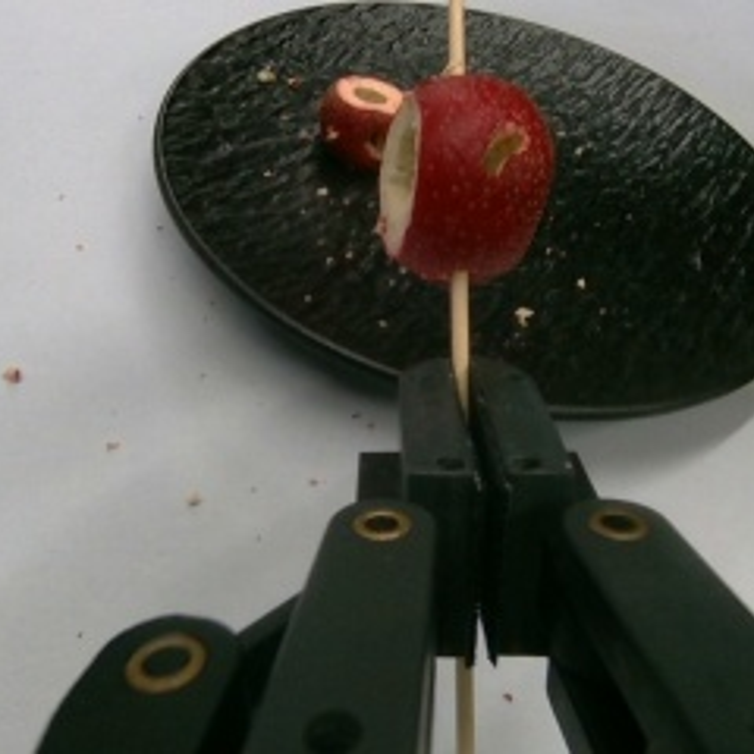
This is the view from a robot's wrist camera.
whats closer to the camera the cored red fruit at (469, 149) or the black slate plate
the cored red fruit
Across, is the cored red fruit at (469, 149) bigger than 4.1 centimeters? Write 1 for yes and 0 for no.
0
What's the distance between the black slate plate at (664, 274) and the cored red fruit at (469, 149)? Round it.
15 centimeters
